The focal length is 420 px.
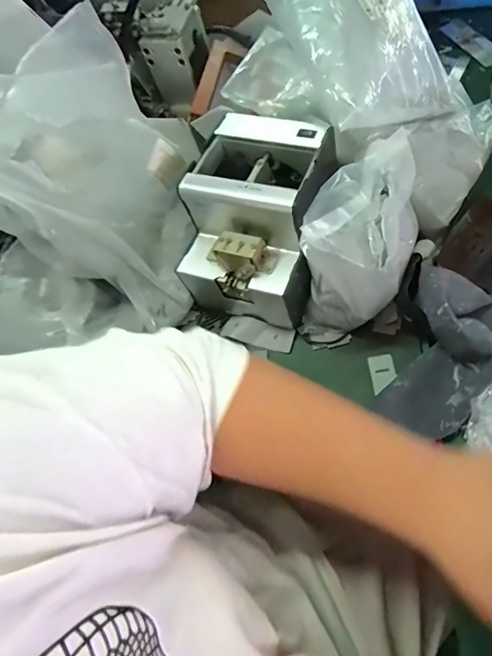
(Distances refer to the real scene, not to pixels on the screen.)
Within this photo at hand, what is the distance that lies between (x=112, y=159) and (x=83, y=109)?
5.5 cm

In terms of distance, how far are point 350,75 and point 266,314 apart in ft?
0.929

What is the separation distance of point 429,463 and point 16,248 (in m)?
0.524

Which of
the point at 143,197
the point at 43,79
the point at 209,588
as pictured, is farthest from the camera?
the point at 143,197

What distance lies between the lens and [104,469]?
236 millimetres

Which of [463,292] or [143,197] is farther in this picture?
[143,197]

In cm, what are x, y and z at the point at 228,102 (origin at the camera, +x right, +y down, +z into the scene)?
(-1.5, -27.5, 48.8)

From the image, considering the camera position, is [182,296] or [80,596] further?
[182,296]

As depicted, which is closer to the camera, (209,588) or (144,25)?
(209,588)

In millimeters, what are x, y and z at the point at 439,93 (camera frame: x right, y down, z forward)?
(244, -296, 455)

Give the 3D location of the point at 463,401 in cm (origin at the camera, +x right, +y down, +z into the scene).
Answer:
(20.5, 6.6, 36.2)

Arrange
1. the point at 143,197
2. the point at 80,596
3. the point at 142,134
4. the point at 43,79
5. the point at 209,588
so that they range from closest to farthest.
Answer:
the point at 80,596
the point at 209,588
the point at 43,79
the point at 142,134
the point at 143,197

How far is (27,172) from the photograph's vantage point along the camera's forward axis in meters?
0.420

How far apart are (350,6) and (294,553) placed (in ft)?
1.895

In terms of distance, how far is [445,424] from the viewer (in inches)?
14.58

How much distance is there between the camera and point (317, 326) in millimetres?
464

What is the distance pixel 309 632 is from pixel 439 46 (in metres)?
0.876

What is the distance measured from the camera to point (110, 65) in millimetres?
406

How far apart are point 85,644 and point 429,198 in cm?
44.8

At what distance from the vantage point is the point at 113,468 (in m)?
0.240

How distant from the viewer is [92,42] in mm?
389

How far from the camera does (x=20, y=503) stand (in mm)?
188

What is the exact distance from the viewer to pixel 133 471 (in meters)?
0.250
